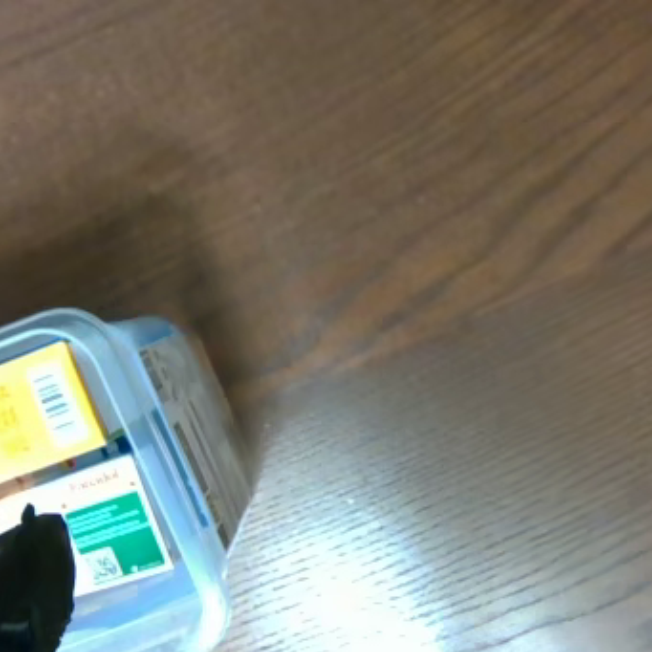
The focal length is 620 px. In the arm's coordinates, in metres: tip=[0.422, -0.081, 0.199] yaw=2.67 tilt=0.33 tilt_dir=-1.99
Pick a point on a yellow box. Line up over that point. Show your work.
Yellow box: at (6, 421)
Going straight down, the gripper lands at: (387, 370)
Error right in the picture ≈ -0.134 m
Error up in the picture ≈ -0.006 m
Picture right, in the arm's axes = (cos(yaw), sin(yaw)) = (cos(2.67), sin(2.67)) = (-0.891, 0.454)
Picture up, in the arm's axes = (-sin(yaw), cos(yaw)) = (-0.454, -0.891)
Move = error right · picture right + error up · picture up = -0.134 · (-0.891, 0.454) + (-0.006) · (-0.454, -0.891) = (0.122, -0.055) m
New position = tip + move = (0.422, -0.081) + (0.122, -0.055) = (0.544, -0.136) m
Length of the move = √(0.122² + (-0.055)²) = 0.134 m
Already lined up (within 0.02 m)? 0.134 ≥ 0.02, so no
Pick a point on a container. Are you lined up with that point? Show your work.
Container: at (150, 622)
Going straight down, the gripper lands at: (387, 370)
Error right in the picture ≈ -0.098 m
Error up in the picture ≈ -0.098 m
Picture right, in the arm's axes = (cos(yaw), sin(yaw)) = (cos(2.67), sin(2.67)) = (-0.891, 0.454)
Picture up, in the arm's axes = (-sin(yaw), cos(yaw)) = (-0.454, -0.891)
Move = error right · picture right + error up · picture up = -0.098 · (-0.891, 0.454) + (-0.098) · (-0.454, -0.891) = (0.132, 0.043) m
New position = tip + move = (0.422, -0.081) + (0.132, 0.043) = (0.554, -0.038) m
Length of the move = √(0.132² + 0.043²) = 0.139 m
Lined up (within 0.02 m)? 0.139 ≥ 0.02, so no
